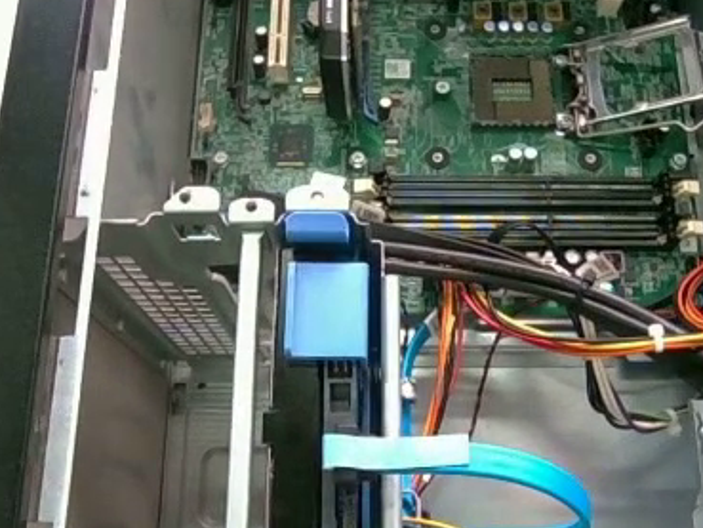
Operator: What is the depth value of the disk located at (296, 511) (centimetres)?
Robot: 18.3
Operator: What is the depth value of the surface at (8, 191) (centimetres)?
Robot: 19.7
Operator: What is the depth value of the surface at (187, 475) (centimetres)?
Robot: 33.5
Operator: What is the depth value of the surface at (16, 40) (centimetres)?
Robot: 21.5
Operator: What is the depth value of the surface at (509, 84) (centimetres)?
Robot: 38.8
